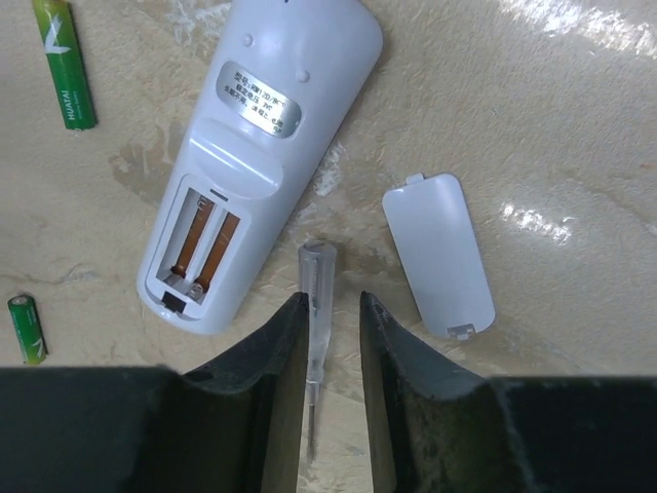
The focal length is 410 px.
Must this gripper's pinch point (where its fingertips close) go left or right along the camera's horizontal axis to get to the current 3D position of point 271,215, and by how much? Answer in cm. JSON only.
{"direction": "left", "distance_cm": 2.1}

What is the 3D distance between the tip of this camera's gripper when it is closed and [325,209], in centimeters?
3.5

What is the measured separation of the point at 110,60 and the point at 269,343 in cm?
12.4

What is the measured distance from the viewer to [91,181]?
17.2 centimetres

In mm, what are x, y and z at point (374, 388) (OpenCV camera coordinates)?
(9, 32, 96)

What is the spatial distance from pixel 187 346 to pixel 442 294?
132 millimetres

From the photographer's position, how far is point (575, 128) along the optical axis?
0.12 meters

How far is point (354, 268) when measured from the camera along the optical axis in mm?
161

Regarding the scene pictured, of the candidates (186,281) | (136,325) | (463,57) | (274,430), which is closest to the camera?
(274,430)

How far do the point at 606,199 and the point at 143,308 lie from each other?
0.20 m

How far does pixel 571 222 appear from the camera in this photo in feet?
0.44

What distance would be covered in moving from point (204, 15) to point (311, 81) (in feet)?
0.16

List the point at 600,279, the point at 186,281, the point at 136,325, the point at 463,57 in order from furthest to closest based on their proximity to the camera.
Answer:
the point at 136,325
the point at 186,281
the point at 600,279
the point at 463,57

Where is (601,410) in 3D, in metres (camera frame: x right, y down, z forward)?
(0.021, 0.013, 0.032)

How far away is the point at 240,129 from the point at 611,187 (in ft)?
0.39

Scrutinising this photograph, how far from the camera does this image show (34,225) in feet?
0.63

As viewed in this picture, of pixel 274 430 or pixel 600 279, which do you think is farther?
pixel 600 279

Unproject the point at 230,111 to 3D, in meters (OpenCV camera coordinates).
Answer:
(-0.032, -0.043, 0.122)

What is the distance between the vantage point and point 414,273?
0.15m

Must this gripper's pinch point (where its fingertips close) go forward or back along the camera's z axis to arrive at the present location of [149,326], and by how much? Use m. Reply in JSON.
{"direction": "forward", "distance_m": 0.054}

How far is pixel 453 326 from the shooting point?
0.15 meters

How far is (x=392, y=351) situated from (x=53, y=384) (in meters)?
0.07

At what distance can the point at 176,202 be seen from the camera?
0.14m

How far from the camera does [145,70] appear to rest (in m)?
0.14

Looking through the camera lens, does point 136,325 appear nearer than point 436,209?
No

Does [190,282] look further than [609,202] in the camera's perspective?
Yes

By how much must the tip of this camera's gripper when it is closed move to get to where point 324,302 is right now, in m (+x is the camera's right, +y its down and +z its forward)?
(-0.003, 0.002, 0.015)
